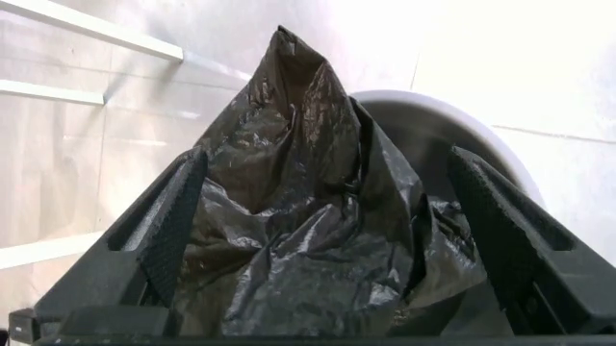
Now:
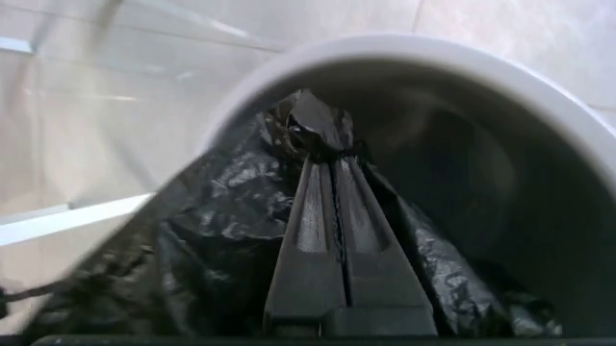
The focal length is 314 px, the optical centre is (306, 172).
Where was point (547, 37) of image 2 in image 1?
[509, 87]
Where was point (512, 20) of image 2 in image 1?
[483, 75]
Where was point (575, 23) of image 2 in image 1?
[527, 77]
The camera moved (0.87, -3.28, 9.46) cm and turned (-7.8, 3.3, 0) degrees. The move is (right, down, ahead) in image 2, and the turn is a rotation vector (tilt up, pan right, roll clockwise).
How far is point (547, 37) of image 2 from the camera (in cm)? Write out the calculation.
In image 1: (509, 87)
Lens distortion: small
Without the rotation = (509, 87) rotated by (7.8, -3.3, 0) degrees = (493, 43)
Parallax in x = 493 - 547 = -54 px
Pixels from centre = 493 - 306 = 187 px
Depth = (focal length · move right - pixels from centre · move ahead) / parallax = (314 · 0.87 - 187 · 9.46) / (-54) = (273.18 - 1769.02) / (-54) = -1495.84 / (-54) = 27.7 cm
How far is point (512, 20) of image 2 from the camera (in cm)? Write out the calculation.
In image 1: (483, 75)
Lens distortion: small
Without the rotation = (483, 75) rotated by (7.8, -3.3, 0) degrees = (468, 30)
Parallax in x = 468 - 512 = -44 px
Pixels from centre = 468 - 306 = 162 px
Depth = (focal length · move right - pixels from centre · move ahead) / parallax = (314 · 0.87 - 162 · 9.46) / (-44) = (273.18 - 1532.52) / (-44) = -1259.34 / (-44) = 28.6 cm
